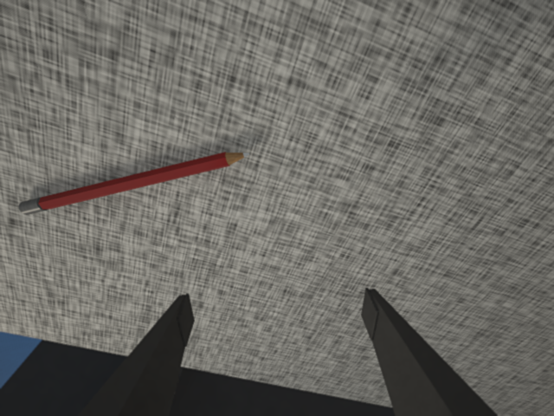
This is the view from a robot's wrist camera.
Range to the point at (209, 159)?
5.7 inches
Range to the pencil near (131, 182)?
5.9 inches
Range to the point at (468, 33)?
4.9 inches
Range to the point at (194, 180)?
6.2 inches
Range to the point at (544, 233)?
7.0 inches
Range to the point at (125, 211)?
6.6 inches
